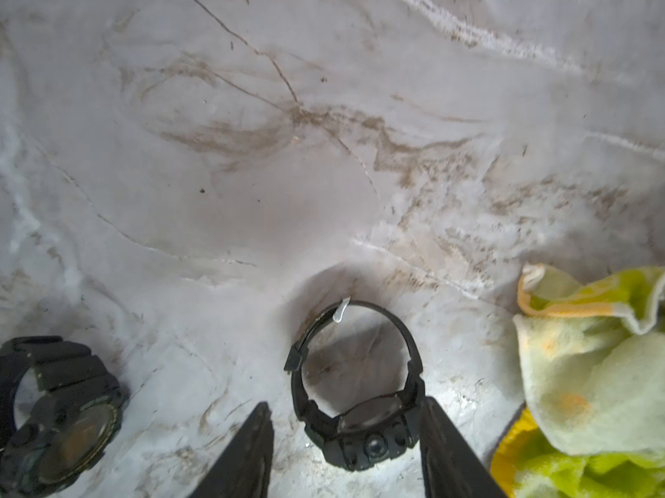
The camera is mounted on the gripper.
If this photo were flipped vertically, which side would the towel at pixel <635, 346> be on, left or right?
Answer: right
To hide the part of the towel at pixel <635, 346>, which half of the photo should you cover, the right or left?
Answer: right
